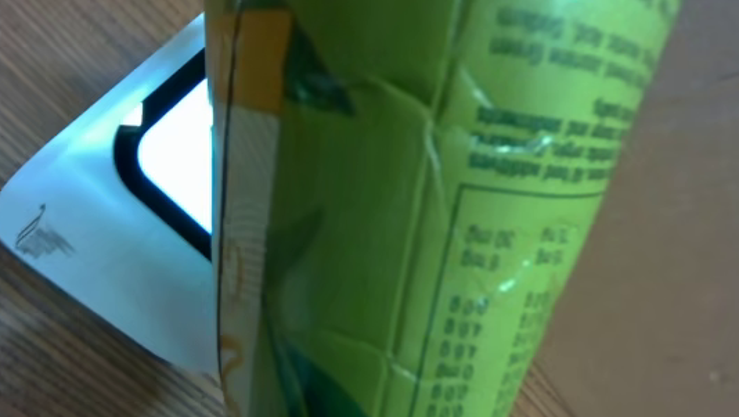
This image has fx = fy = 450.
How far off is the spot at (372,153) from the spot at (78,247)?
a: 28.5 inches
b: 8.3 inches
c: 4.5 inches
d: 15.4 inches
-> c
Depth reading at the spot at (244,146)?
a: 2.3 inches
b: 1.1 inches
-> a
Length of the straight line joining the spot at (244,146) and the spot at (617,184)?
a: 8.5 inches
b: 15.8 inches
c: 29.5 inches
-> a
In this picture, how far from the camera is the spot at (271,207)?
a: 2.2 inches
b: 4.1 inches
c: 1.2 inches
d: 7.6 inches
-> a
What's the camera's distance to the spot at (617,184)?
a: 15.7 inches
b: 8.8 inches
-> b
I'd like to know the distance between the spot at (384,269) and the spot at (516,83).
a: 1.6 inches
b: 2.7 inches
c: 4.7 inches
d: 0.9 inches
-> d
